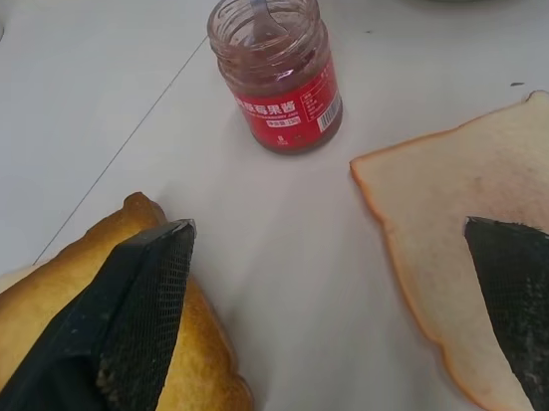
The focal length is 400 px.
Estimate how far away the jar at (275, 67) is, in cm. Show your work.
Actual span ≈ 5.4 cm
Edge pixels: (227, 84), (329, 49)
Apparent span = √((329 − 227)² + (84 − 49)²) = 108 px
Distance = focal length × actual span ÷ apparent span = 400 × 5.4 ÷ 108 = 20.0 cm
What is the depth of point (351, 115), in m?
0.245
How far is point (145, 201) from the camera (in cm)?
22.1
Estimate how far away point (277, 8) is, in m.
0.192
